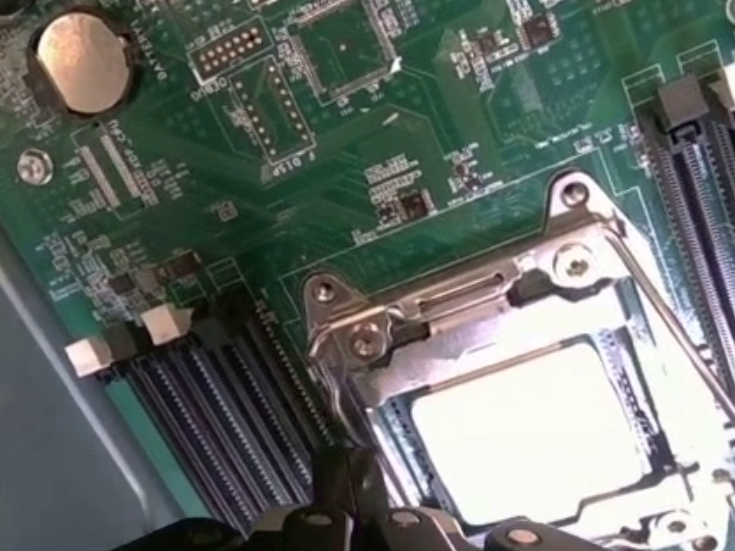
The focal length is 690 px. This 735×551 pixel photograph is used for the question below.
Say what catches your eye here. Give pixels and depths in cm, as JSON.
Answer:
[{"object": "cpu", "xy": [532, 432], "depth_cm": 15.7}, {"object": "round coin battery", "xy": [81, 64], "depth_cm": 13.3}, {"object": "motherboard", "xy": [469, 92], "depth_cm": 13.7}]

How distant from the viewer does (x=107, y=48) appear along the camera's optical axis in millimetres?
131

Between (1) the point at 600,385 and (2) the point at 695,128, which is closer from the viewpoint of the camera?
(2) the point at 695,128

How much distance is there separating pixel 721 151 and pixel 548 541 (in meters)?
0.079

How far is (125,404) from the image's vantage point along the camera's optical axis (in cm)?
16.8

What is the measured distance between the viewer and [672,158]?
0.136 meters

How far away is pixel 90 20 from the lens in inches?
5.10

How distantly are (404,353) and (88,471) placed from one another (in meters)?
0.079

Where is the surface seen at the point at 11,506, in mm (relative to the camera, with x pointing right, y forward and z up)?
(-71, 131, -46)

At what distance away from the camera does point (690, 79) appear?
11.7cm

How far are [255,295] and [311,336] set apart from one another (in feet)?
0.052

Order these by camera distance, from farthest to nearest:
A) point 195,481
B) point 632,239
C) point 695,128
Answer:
point 195,481
point 632,239
point 695,128

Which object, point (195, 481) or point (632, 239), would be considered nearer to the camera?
point (632, 239)

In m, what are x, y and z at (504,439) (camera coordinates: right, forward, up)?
(0.030, 0.158, -0.036)

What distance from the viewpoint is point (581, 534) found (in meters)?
0.168

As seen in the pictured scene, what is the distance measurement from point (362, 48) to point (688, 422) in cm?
10.7

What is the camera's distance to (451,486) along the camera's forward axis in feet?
0.537

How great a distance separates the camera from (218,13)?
0.133 metres
